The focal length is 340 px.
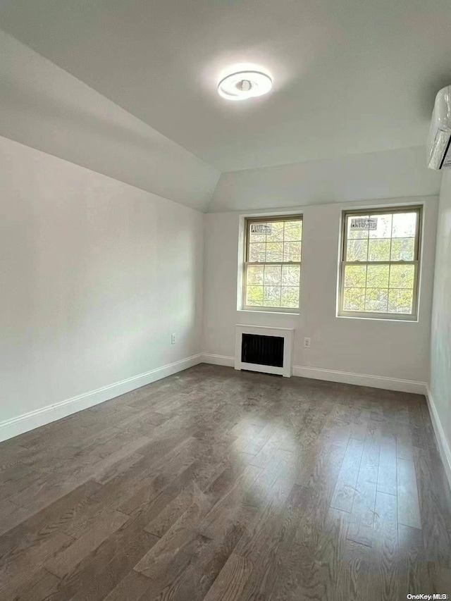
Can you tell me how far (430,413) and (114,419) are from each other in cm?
299

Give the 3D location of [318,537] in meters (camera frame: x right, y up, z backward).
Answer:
(0.46, -1.16, -1.67)

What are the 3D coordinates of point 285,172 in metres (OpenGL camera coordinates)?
(0.71, 1.53, -4.06)

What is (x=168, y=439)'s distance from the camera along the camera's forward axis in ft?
8.75

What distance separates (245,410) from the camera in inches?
130

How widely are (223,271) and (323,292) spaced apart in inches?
57.7

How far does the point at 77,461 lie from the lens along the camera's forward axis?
7.59 ft

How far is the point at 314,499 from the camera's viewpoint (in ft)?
6.45

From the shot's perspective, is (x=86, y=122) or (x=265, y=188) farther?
(x=265, y=188)

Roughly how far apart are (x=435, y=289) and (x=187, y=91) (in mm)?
2998

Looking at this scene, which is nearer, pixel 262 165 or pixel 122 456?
pixel 122 456

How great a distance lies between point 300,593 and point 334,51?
2.61 meters

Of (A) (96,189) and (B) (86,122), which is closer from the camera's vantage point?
(B) (86,122)

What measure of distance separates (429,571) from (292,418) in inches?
67.0

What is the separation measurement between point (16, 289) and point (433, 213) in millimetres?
4207

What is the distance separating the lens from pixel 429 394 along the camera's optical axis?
357cm

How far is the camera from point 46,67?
2045 mm

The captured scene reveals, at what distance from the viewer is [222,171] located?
425cm

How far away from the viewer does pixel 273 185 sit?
4270 mm

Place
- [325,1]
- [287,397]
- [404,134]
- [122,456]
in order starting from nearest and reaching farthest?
[325,1] < [122,456] < [404,134] < [287,397]

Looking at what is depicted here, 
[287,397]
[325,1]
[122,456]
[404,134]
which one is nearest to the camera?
[325,1]

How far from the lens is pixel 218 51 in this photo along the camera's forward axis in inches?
74.1

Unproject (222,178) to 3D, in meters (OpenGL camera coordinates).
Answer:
(-0.04, 1.59, -4.42)
